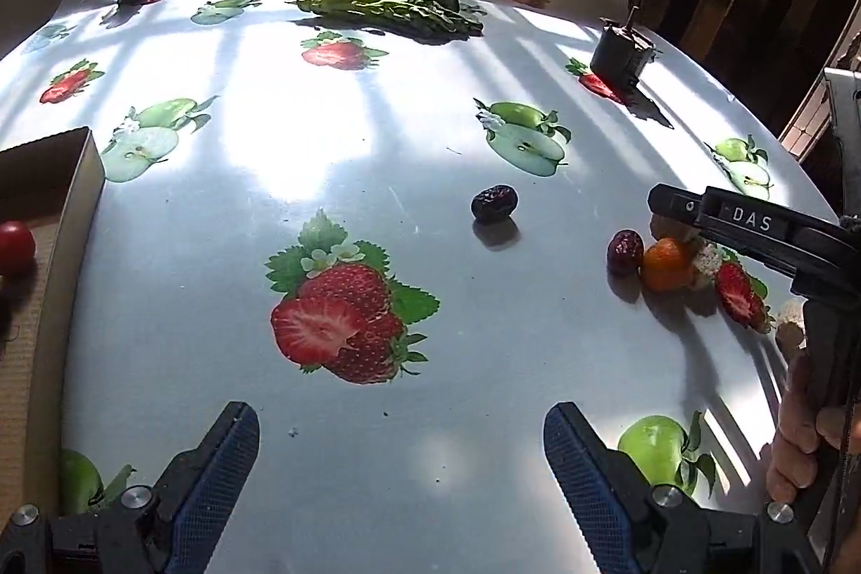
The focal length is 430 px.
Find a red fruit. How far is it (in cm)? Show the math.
Pixel: (312, 327)
Opposite edges: (273, 331), (358, 331)
Size in the image = 358 − 273 = 85 px
Real size ≈ 3.7 cm
Distance = focal length × real size ÷ size in the image = 430 × 3.7 ÷ 85 = 18.7 cm
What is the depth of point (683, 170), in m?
0.304
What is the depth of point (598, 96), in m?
0.351
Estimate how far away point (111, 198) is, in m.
0.208
